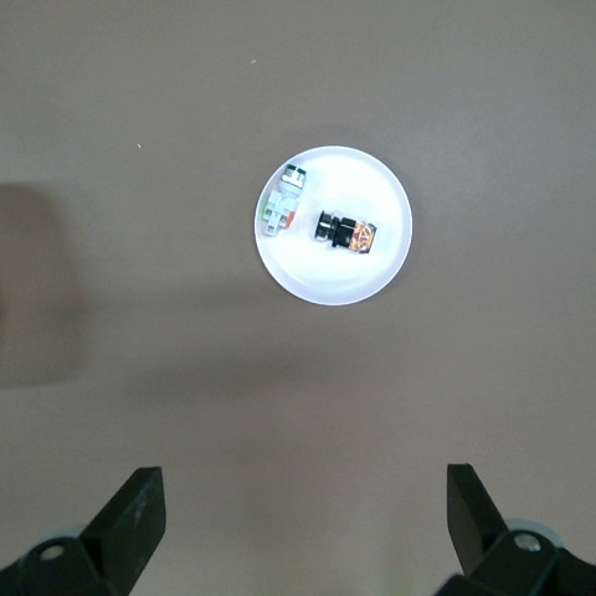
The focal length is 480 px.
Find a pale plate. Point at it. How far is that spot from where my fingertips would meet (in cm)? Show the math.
Where the fingertips would meet: pixel (305, 474), depth ≈ 16.4 cm
Pale plate: pixel (349, 183), depth ≈ 57.2 cm
Forward = object depth − fingertip depth = 57.2 − 16.4 = 40.8 cm
Right of the fingertips ≈ 2.6 cm
Down from the fingertips ≈ -19.9 cm
Total distance = √(forward² + right² + down²) = √(40.8² + 2.6² + (-19.9)²) = 45.5 cm
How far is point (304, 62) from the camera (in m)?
0.55
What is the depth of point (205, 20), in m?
0.55
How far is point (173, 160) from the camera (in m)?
0.57
